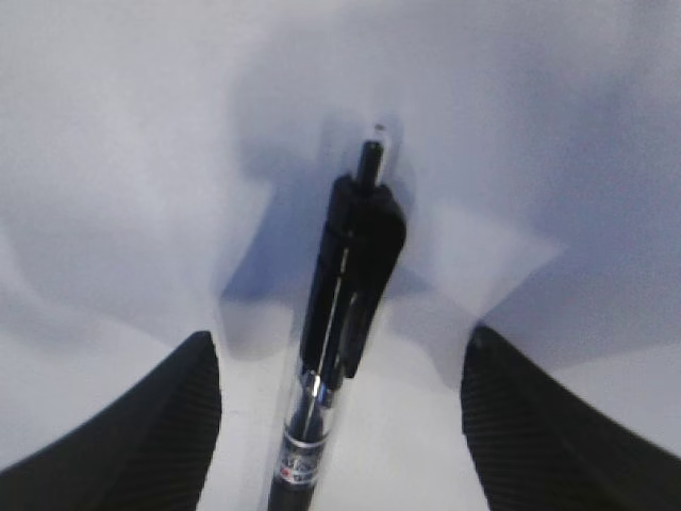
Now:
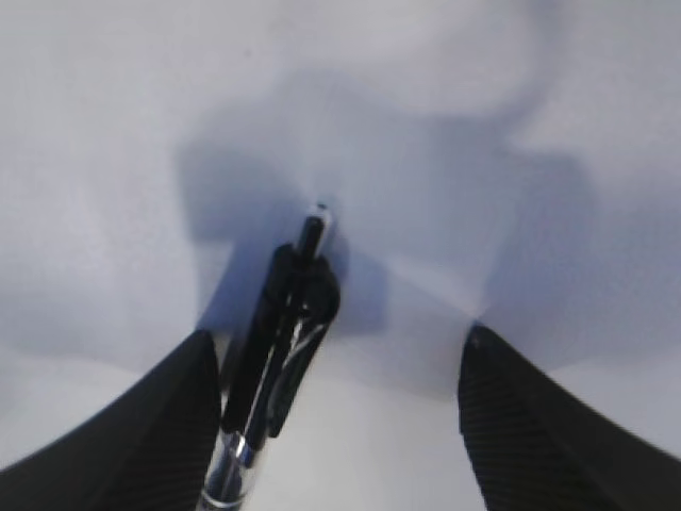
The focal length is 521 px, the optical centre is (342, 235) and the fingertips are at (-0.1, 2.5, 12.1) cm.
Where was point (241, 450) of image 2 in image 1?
[317, 391]
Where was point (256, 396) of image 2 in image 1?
[327, 335]
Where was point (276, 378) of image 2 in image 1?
[344, 316]
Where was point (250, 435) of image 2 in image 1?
[325, 375]
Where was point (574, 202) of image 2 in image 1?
out of view
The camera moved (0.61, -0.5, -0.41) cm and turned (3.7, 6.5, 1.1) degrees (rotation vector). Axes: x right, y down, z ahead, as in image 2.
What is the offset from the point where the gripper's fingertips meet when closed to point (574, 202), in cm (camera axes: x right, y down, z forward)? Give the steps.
In image 1: out of view, so can't triangulate
Estimated depth ~ 10.3 cm
Right of the camera = (x - centre x) * depth / focal length = (574 - 342) * 10.3 / 521 = 4.6 cm
Down from the camera = (y - centre y) * depth / focal length = (202 - 235) * 10.3 / 521 = -0.7 cm
From the fingertips = (right, down, depth) - fingertips = (4.6, -0.7, 10.3) - (-0.1, 2.5, 12.1) = (4.7, -3.2, -1.8) cm
Would closing now pinch that exact spot? no
